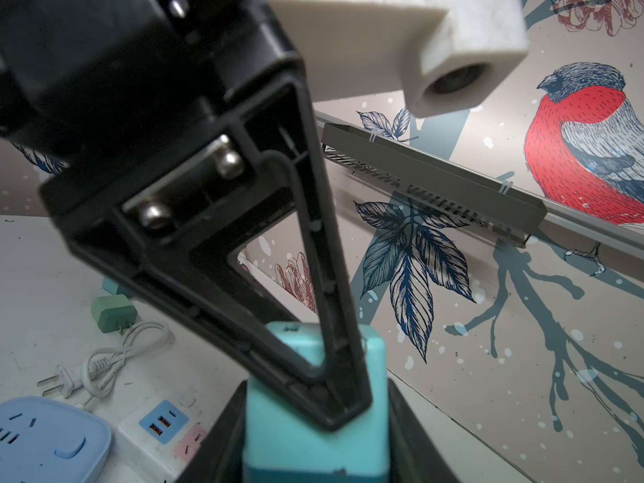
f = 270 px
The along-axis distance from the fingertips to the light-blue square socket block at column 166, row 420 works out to 10.6 cm.
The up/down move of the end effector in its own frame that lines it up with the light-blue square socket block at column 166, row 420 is 18.9 cm down.
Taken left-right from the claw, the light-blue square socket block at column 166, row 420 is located 14.9 cm left.
